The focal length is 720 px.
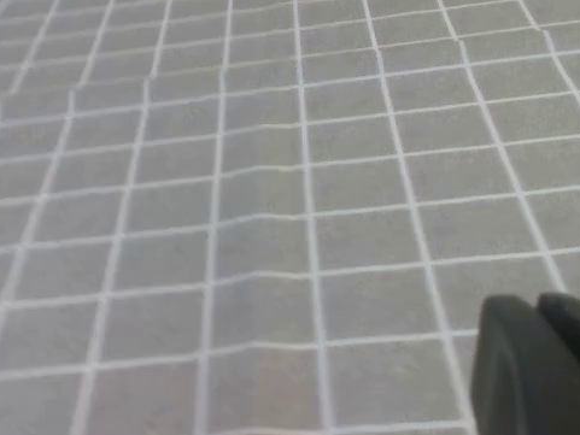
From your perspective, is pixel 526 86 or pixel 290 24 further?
pixel 290 24

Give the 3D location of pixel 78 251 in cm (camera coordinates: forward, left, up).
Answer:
(36.0, 10.6, -1.7)

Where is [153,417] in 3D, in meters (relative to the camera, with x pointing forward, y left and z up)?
(0.280, 0.053, -0.078)

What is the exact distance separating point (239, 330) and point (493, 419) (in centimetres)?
20.5

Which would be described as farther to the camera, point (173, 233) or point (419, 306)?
point (173, 233)

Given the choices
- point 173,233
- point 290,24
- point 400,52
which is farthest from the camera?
point 290,24

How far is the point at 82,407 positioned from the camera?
0.943 ft

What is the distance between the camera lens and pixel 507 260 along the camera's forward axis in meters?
0.326

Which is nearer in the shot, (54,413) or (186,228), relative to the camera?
(54,413)

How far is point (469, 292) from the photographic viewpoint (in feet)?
1.028

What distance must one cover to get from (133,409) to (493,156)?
22.2 centimetres

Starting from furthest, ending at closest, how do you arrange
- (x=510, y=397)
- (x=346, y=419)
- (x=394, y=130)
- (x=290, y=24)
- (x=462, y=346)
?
(x=290, y=24)
(x=394, y=130)
(x=462, y=346)
(x=346, y=419)
(x=510, y=397)

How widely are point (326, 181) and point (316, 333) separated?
10.3 centimetres

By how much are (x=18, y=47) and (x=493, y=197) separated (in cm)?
38.1

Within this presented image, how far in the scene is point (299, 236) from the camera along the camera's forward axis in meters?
0.352

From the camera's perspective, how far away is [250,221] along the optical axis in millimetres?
364

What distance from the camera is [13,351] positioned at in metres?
0.313

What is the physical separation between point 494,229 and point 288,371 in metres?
0.122

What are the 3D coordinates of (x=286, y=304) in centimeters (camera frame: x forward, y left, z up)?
(31.8, 0.2, -3.8)

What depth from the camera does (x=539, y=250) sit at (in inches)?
12.93

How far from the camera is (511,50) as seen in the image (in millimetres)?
467

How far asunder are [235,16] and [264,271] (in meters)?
0.281

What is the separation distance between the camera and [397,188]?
37.2cm
